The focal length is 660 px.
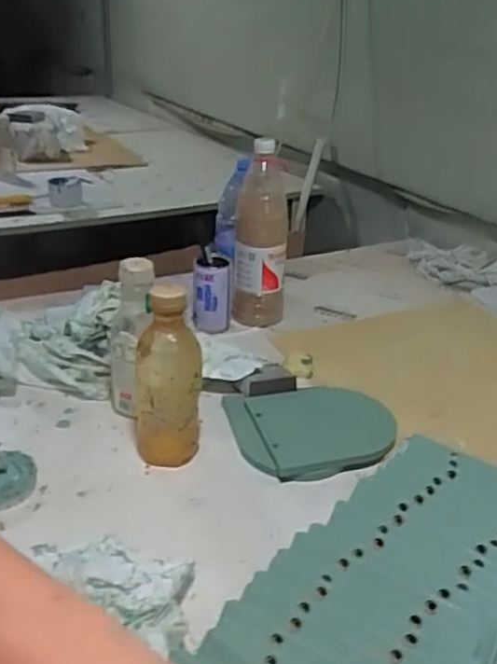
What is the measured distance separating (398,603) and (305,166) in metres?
1.78

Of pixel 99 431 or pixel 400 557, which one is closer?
pixel 400 557

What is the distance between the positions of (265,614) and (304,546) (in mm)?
67

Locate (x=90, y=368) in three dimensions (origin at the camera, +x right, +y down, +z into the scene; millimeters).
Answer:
(-220, 52, 922)

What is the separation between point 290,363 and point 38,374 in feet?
1.18

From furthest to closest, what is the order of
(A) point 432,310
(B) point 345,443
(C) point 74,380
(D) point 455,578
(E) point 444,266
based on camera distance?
(E) point 444,266, (A) point 432,310, (C) point 74,380, (B) point 345,443, (D) point 455,578

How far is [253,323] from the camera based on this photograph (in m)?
1.17

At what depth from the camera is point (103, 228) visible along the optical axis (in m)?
1.73

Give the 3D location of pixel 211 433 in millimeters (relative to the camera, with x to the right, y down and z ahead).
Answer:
(-48, 131, 848)

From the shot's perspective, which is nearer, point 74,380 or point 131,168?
point 74,380

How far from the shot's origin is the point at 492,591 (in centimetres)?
44.8

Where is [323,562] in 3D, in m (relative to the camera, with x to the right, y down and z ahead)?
(0.053, 0.164, 0.464)

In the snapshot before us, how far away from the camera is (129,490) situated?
74.5 centimetres

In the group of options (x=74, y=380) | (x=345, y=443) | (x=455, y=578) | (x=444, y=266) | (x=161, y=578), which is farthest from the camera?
(x=444, y=266)

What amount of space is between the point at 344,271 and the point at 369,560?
3.334ft

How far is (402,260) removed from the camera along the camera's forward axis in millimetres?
1488

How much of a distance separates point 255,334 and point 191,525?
458mm

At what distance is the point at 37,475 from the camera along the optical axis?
734 millimetres

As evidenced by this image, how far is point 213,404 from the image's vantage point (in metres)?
0.91

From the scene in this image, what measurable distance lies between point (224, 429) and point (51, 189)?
1.12m

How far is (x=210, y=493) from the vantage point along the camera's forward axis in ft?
2.40

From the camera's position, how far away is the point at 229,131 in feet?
8.26

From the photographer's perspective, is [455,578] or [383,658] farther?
[455,578]
